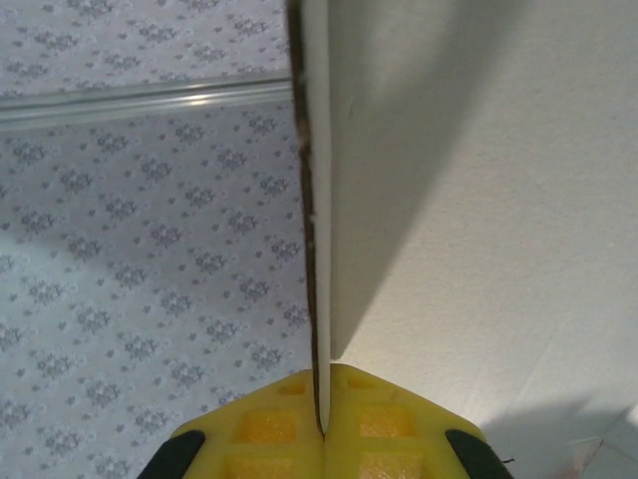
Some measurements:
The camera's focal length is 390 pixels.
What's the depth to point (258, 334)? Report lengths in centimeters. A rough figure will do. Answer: 66 cm.
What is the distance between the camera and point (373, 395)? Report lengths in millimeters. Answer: 75 mm, roughly.
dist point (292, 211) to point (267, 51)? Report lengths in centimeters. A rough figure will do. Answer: 27 cm
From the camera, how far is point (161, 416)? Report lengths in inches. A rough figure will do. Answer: Maybe 24 in.
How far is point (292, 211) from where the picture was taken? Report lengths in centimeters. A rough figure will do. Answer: It's roughly 70 cm from the lens.
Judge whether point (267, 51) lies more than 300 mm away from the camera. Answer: Yes
